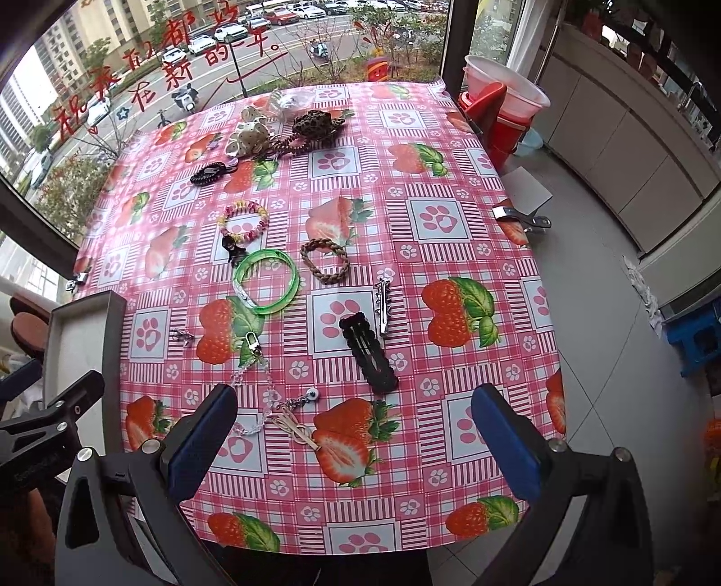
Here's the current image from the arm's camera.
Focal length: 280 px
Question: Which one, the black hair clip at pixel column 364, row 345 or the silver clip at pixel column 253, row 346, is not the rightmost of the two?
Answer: the silver clip

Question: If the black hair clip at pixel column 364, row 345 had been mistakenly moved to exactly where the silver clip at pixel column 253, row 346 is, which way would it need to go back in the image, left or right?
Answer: right

